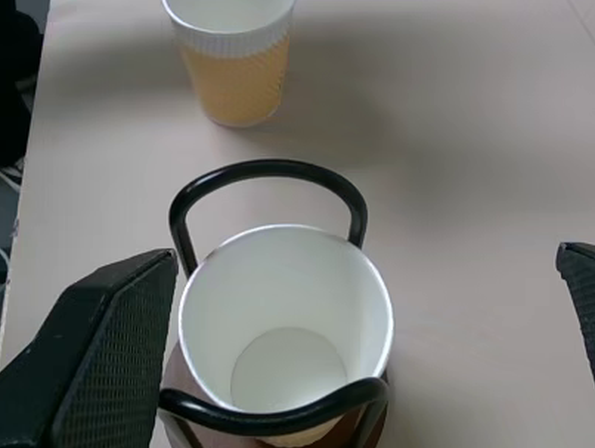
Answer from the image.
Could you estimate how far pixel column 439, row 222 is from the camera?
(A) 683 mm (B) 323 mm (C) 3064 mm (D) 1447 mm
(B)
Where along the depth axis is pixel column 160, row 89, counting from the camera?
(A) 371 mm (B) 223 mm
(A)
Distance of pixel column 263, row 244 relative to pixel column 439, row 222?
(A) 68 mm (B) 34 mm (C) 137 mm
(C)
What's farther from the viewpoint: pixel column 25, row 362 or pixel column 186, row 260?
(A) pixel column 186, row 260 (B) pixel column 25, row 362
(A)
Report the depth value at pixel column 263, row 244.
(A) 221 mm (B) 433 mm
(A)
